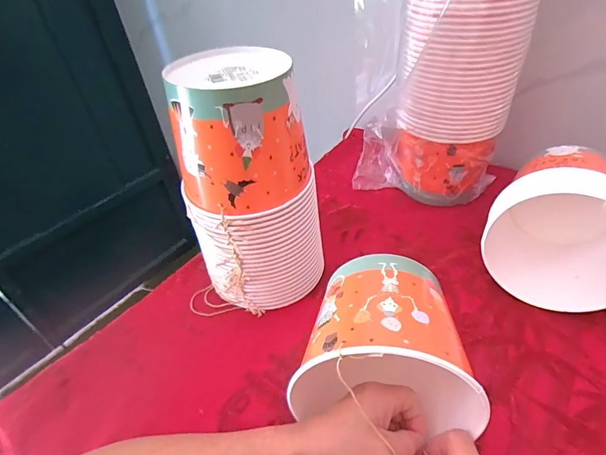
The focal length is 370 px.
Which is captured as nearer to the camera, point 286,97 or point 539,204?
point 286,97

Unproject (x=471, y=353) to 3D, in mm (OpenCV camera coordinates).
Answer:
(196, 146, 420)

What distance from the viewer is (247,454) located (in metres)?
0.302

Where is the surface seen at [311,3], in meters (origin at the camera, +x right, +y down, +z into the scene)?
(0.022, -0.542, 0.885)

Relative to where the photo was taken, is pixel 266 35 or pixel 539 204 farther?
pixel 266 35

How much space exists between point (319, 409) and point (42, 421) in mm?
325

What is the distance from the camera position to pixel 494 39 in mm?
454

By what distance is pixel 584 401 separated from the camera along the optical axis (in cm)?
37.1

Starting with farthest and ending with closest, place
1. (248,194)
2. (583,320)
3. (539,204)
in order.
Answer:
(539,204) → (583,320) → (248,194)

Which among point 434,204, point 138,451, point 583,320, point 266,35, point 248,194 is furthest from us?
point 266,35

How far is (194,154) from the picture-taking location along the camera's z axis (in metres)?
0.392

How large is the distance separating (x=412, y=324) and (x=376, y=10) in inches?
34.49

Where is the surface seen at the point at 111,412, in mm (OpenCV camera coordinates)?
(-215, 208, 419)

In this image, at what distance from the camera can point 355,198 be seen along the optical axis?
2.224 feet

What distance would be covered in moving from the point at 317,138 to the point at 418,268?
0.793 meters

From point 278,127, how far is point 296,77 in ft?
2.285

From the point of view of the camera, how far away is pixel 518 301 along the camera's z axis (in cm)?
46.5

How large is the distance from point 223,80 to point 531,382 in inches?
18.11

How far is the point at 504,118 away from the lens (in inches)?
21.42

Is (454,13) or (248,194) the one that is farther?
(454,13)

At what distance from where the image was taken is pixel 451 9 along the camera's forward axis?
435mm

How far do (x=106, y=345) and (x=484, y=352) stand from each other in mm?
473

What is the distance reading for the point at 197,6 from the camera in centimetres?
107.3
